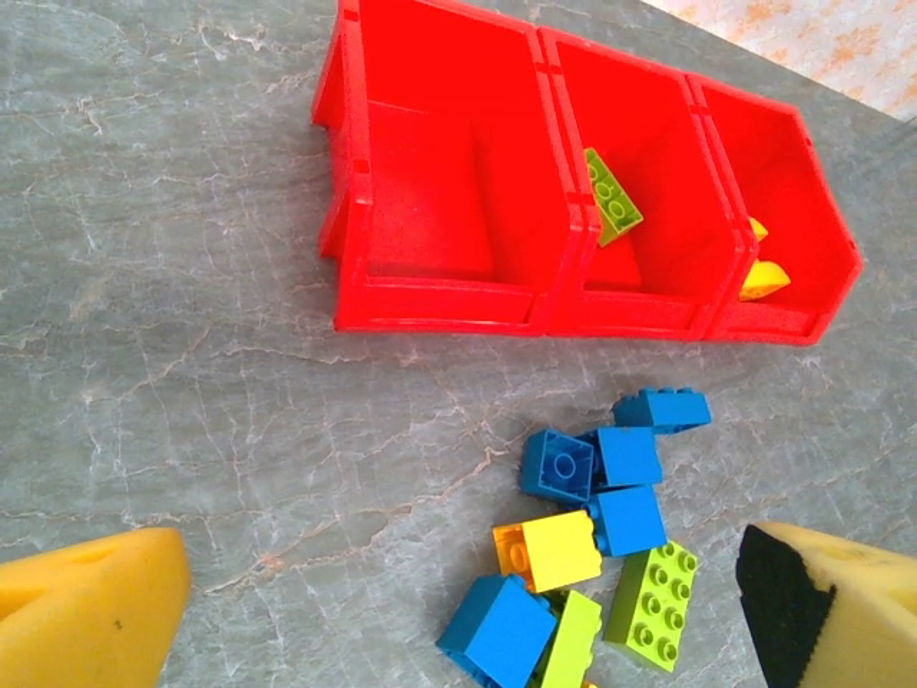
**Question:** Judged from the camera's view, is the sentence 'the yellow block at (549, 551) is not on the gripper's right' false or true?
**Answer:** false

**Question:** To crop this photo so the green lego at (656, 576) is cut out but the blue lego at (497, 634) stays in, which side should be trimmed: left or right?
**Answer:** right

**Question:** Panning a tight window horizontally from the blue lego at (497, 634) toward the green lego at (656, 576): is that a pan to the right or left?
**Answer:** right

